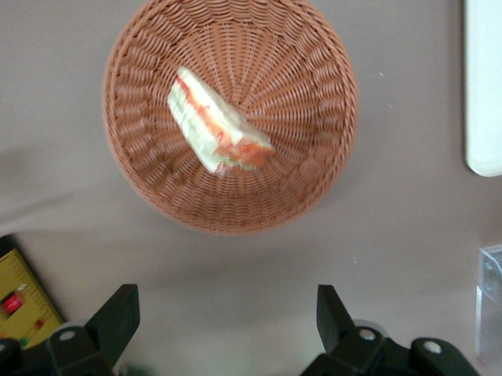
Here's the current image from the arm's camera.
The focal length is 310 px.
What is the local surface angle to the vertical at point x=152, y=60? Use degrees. 32°.
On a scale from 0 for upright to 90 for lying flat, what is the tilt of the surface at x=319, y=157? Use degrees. 32°.
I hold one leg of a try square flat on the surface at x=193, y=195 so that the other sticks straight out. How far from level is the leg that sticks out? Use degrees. 36°.
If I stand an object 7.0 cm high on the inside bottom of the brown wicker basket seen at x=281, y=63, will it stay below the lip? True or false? False.
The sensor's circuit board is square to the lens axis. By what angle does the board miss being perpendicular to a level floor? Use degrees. 70°.
